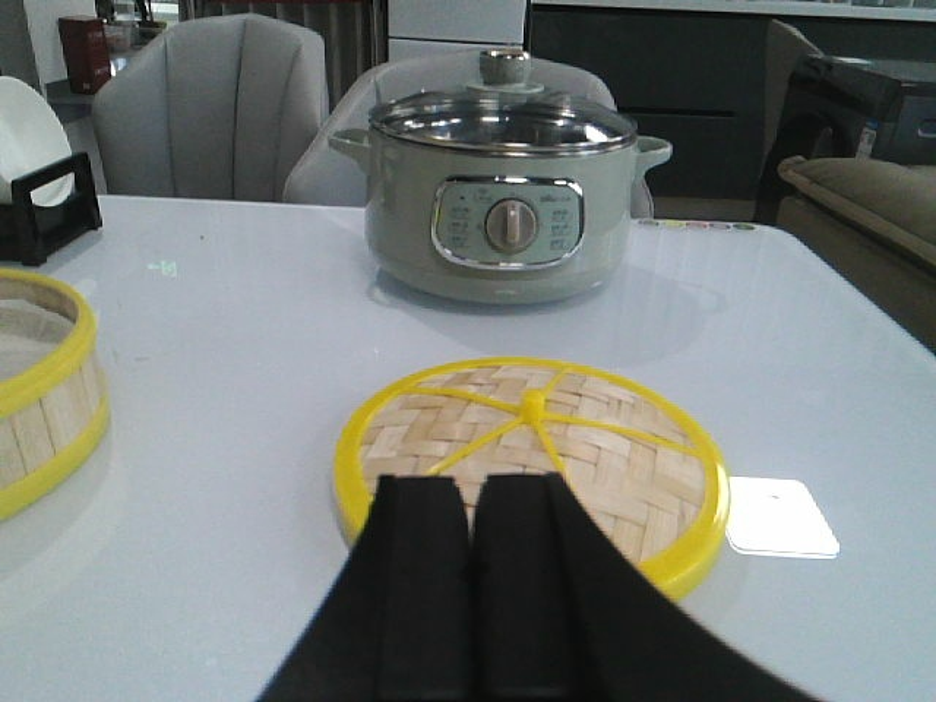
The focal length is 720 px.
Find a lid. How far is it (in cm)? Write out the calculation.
Location: (641, 467)
Opposite edges: (345, 429), (727, 498)
Size in pixels = √((727 - 345)² + (498 - 429)²) = 388 px
Actual size ≈ 21.3 cm
Distance = focal length · actual size / size in pixels = 720 · 21.3 / 388 = 39.5 cm
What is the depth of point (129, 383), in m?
0.498
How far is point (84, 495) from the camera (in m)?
0.392
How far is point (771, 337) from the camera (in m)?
0.608
